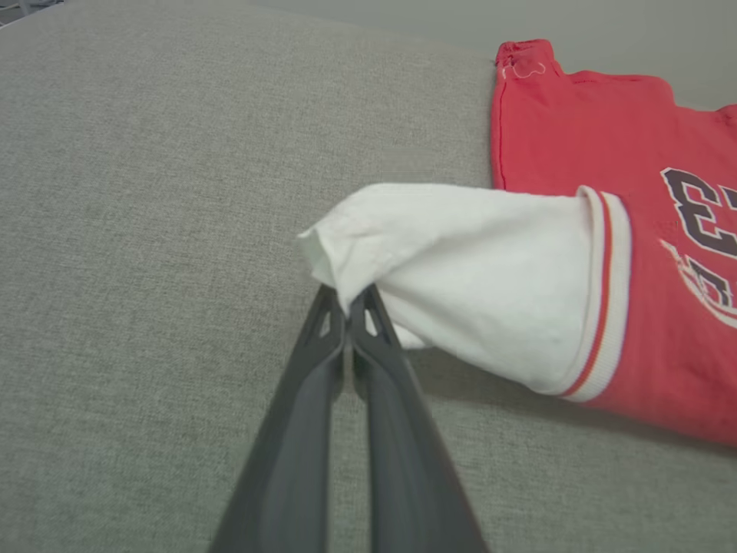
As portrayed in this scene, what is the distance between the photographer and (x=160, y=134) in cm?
20.1

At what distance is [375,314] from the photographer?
0.09 meters

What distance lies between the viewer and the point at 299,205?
0.624 feet

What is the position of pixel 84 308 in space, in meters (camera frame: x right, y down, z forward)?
(-0.115, 0.013, 0.140)

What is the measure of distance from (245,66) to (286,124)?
78 millimetres

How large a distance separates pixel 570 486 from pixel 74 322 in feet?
0.67

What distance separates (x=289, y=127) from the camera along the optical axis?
0.23 meters

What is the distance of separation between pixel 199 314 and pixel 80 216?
7.9 centimetres

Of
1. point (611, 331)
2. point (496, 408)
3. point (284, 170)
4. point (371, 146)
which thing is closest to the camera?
point (611, 331)

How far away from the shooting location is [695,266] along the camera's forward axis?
0.741 ft

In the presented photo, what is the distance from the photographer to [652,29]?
0.57 m

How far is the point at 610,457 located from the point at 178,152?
0.822 feet

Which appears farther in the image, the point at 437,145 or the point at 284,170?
the point at 437,145

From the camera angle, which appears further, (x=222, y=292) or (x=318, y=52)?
(x=318, y=52)

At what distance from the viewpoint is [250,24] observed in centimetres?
31.4

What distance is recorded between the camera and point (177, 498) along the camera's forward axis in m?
0.12

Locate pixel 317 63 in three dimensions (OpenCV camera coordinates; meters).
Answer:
(-0.040, -0.167, 0.283)

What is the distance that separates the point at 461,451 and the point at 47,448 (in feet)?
0.49

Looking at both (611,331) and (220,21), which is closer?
(611,331)

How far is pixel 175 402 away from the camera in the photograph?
0.437 ft

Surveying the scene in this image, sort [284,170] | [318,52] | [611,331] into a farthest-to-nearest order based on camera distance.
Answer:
1. [318,52]
2. [284,170]
3. [611,331]

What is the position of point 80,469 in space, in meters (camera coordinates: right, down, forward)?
(-0.098, 0.066, 0.118)

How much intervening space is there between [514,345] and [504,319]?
10 mm
